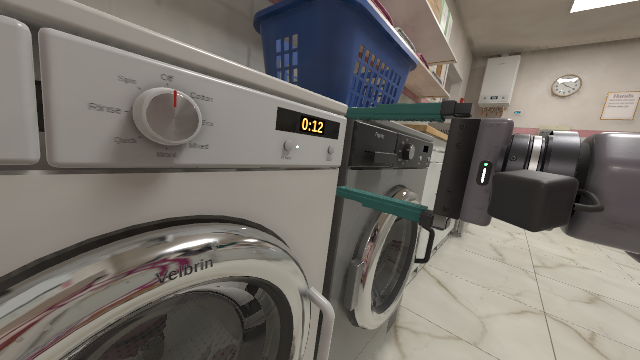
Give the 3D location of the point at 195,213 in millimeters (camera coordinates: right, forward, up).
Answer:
(-142, 258, -38)

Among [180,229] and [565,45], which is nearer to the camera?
[180,229]

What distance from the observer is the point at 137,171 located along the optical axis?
211 millimetres

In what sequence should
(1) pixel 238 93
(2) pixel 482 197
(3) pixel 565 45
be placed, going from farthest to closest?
(3) pixel 565 45 → (1) pixel 238 93 → (2) pixel 482 197

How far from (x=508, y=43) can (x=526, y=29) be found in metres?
0.402

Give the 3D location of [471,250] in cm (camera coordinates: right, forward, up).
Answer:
(134.6, 201.1, -62.7)

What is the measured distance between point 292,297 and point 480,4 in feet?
11.999

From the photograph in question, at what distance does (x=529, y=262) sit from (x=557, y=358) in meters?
1.219

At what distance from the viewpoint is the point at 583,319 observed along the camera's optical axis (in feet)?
4.061

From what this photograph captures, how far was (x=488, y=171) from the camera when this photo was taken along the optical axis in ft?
0.549

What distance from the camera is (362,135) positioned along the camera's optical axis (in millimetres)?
475

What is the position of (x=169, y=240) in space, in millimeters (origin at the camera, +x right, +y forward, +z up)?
(-142, 214, -57)

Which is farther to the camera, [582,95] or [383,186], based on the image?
[582,95]

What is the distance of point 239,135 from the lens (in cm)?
27.6

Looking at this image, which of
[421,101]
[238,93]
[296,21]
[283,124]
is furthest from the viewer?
[421,101]

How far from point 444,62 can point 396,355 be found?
7.923ft

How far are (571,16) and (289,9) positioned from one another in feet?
12.704

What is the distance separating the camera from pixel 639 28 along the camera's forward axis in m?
2.668

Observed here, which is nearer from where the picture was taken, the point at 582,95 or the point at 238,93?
the point at 238,93

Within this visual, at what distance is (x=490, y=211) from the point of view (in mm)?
118

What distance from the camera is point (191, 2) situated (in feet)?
2.314

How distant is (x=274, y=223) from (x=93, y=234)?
0.202 metres

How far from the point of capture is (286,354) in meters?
0.383
